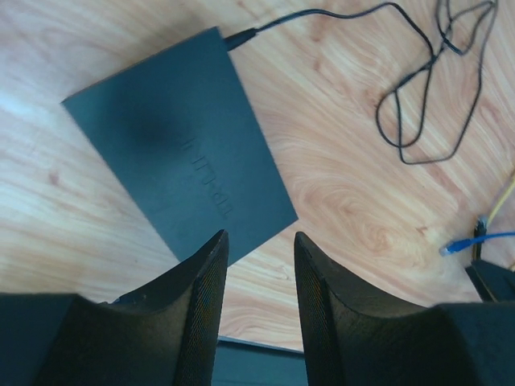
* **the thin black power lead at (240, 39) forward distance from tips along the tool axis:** 126 mm
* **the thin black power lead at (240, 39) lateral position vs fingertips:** left by 14 mm
